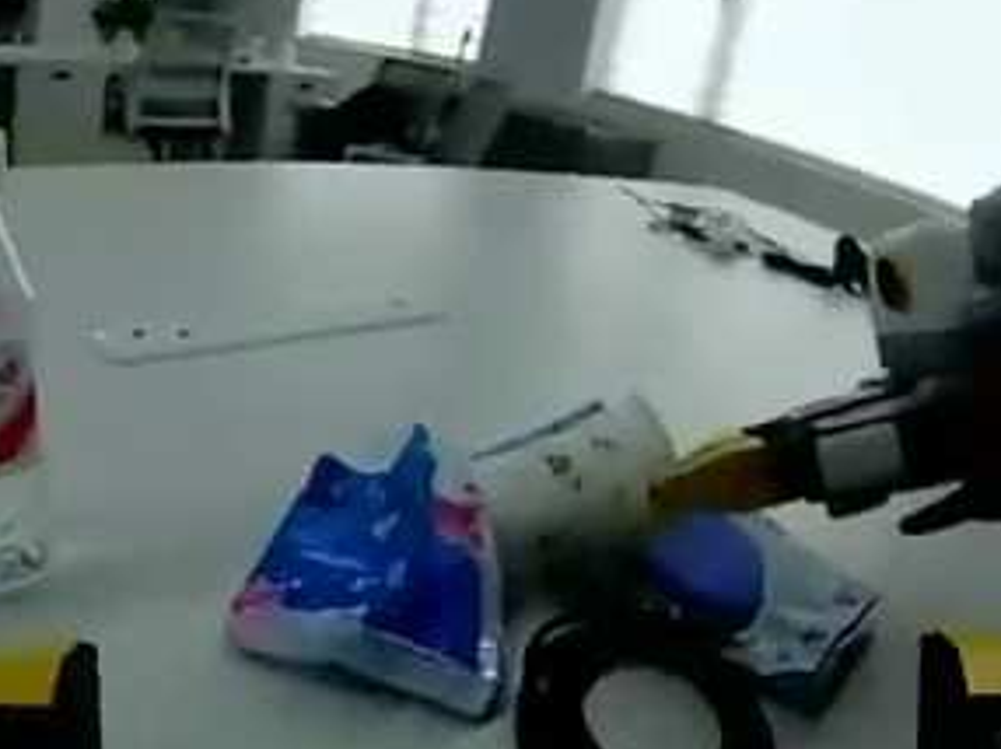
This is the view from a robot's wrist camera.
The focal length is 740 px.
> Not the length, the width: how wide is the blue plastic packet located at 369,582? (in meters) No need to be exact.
roughly 0.10 m
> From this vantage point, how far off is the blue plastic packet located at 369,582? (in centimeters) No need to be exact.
Approximately 27 cm.
